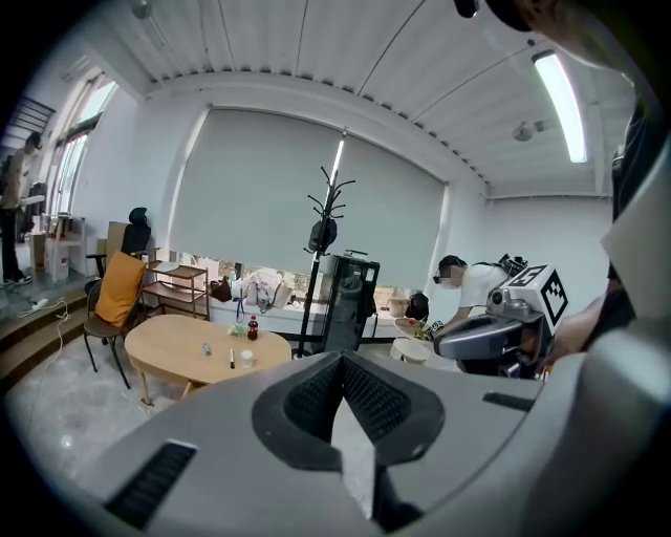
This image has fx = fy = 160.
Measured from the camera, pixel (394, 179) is 1.8 m away.
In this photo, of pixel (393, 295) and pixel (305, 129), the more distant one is pixel (393, 295).
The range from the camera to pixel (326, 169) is 1.6 m.
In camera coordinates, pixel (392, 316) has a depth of 2.1 m.
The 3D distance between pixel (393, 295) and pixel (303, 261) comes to 1.4 m.
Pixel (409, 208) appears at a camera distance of 2.0 m.
